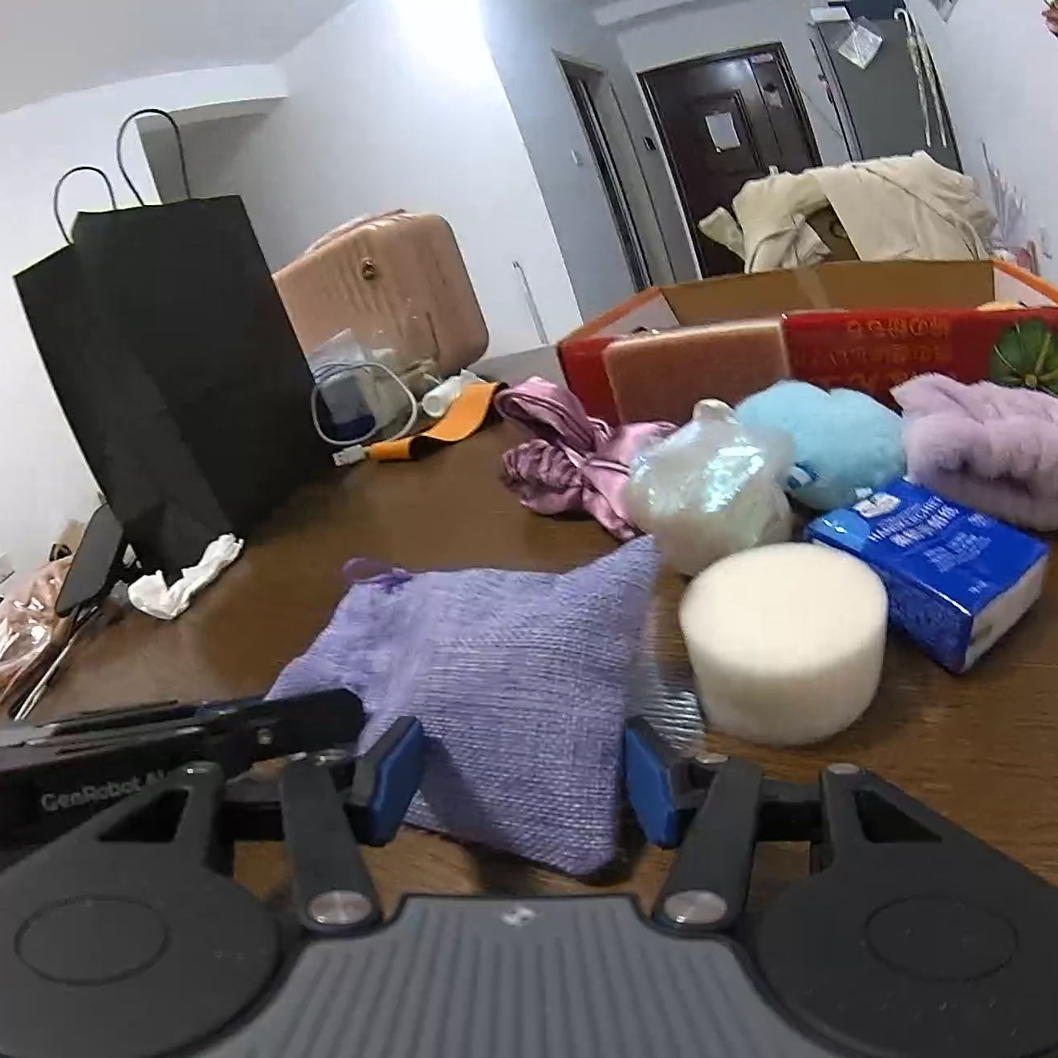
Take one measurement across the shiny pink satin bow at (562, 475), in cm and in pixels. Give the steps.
Actual size ≈ 5.6 cm
Edges: (549, 515), (585, 412)
Apparent size = sqrt((585 - 549)^2 + (515 - 412)^2) = 109 px
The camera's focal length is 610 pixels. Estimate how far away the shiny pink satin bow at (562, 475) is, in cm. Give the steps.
Depth = focal length * actual size / apparent size = 610 * 5.6 / 109 = 31.3 cm
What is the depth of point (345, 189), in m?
2.757
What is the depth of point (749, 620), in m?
0.153
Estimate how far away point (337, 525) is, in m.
0.425
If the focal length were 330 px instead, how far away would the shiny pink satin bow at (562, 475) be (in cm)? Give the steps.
Depth = focal length * actual size / apparent size = 330 * 5.6 / 109 = 17.0 cm
